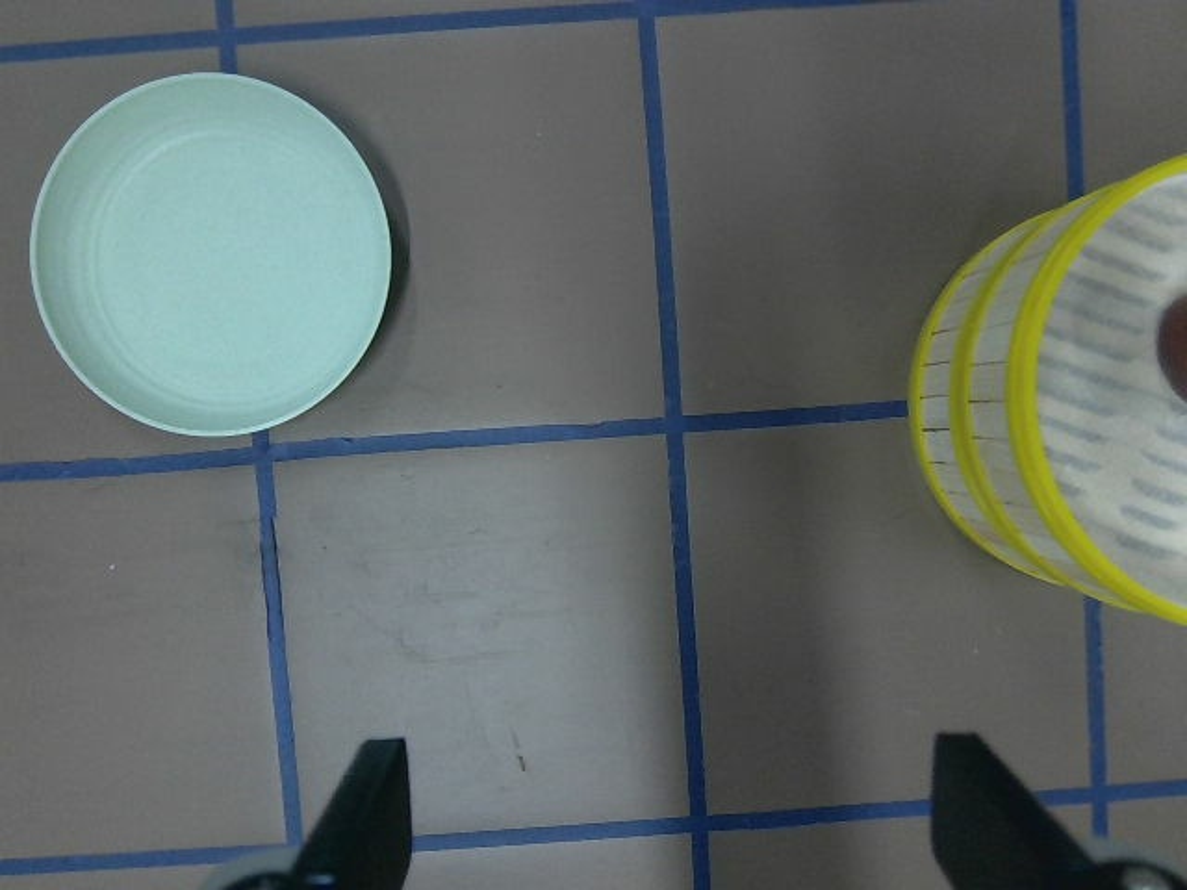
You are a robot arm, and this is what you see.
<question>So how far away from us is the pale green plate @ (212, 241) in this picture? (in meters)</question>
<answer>Around 0.493 m</answer>
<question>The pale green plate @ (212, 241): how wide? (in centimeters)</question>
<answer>Around 19.7 cm</answer>
